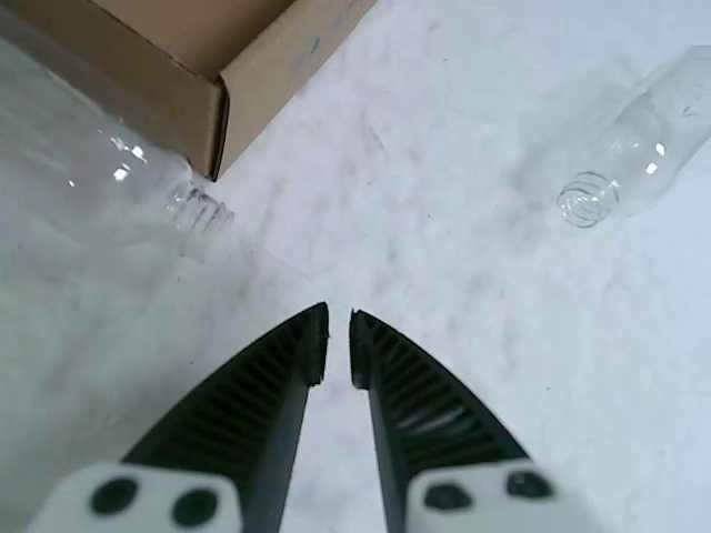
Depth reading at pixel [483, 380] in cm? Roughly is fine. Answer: I'd say 18 centimetres.
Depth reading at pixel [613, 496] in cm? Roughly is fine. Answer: I'd say 19 centimetres.
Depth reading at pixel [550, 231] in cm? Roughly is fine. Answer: I'd say 22 centimetres.
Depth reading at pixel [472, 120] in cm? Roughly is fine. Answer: I'd say 22 centimetres.
